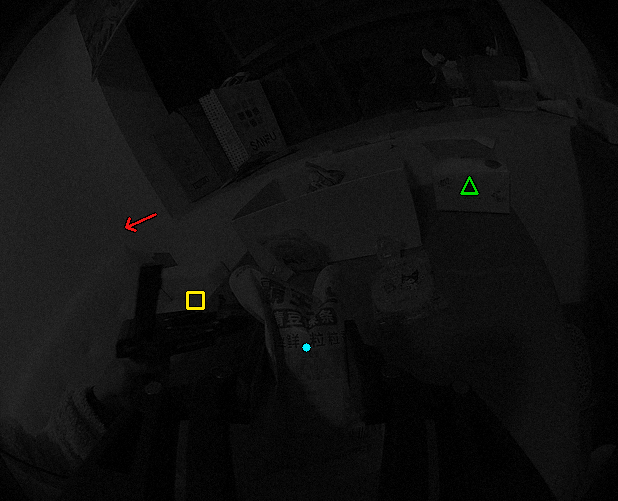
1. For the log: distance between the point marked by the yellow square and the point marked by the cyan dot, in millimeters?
1144 millimetres.
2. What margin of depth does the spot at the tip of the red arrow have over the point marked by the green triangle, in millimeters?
872 millimetres.
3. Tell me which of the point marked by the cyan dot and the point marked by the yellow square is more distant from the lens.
The point marked by the yellow square.
